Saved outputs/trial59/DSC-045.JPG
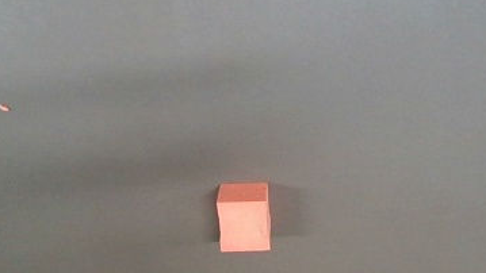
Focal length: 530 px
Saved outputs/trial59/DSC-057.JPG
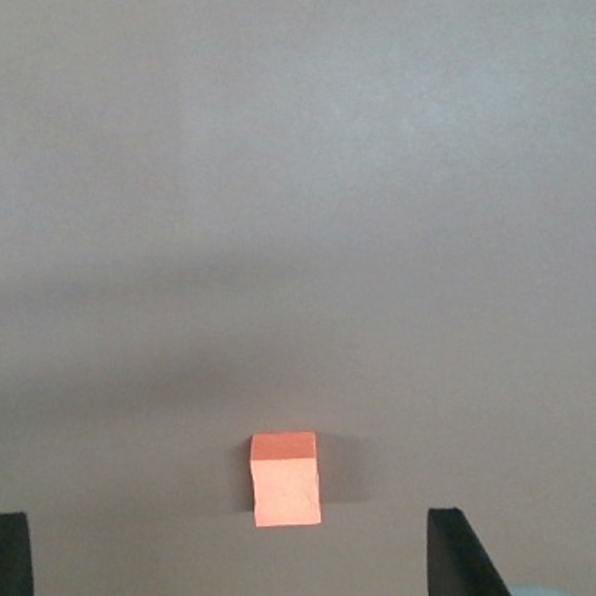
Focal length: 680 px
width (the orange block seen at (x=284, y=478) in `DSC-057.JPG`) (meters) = 0.06
